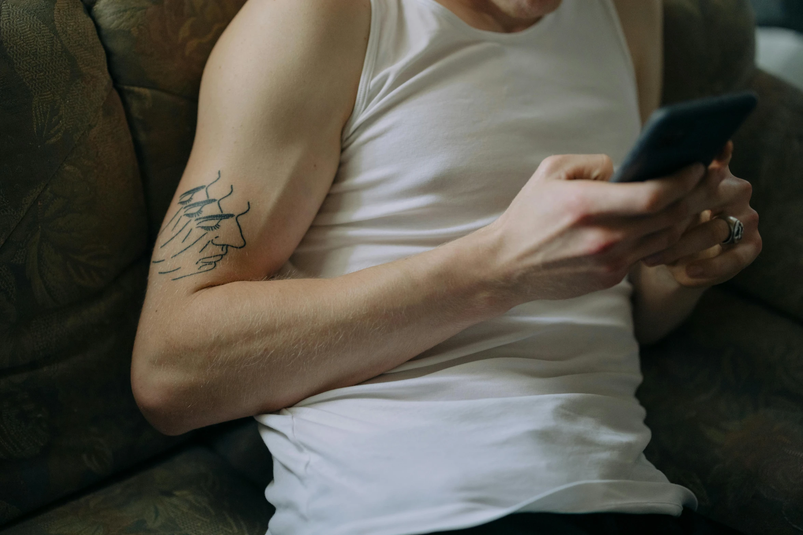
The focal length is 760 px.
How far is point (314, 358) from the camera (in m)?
0.610
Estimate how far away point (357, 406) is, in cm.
61.4
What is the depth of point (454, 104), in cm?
68.3
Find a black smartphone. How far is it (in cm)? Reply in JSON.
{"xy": [684, 135], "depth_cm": 49.3}
